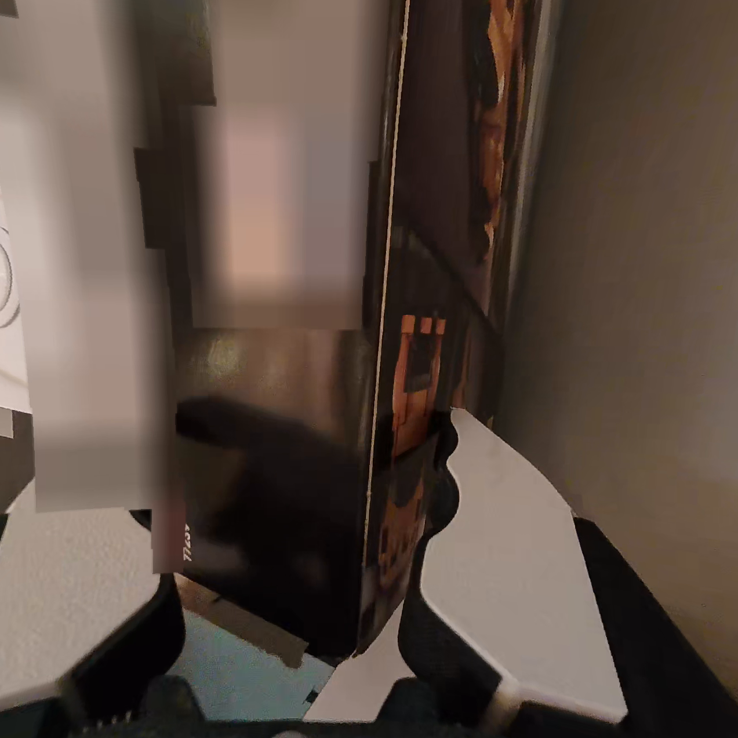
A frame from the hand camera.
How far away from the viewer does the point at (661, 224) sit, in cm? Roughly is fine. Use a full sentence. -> The distance from the camera to the point at (661, 224) is 23 cm.
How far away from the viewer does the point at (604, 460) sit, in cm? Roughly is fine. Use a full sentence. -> The distance from the camera to the point at (604, 460) is 23 cm.
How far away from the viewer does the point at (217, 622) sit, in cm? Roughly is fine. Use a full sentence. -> The distance from the camera to the point at (217, 622) is 11 cm.
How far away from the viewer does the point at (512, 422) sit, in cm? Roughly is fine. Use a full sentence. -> The distance from the camera to the point at (512, 422) is 25 cm.
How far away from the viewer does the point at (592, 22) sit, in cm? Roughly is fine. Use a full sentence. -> The distance from the camera to the point at (592, 22) is 24 cm.
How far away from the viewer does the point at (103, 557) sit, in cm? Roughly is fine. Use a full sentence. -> The distance from the camera to the point at (103, 557) is 7 cm.
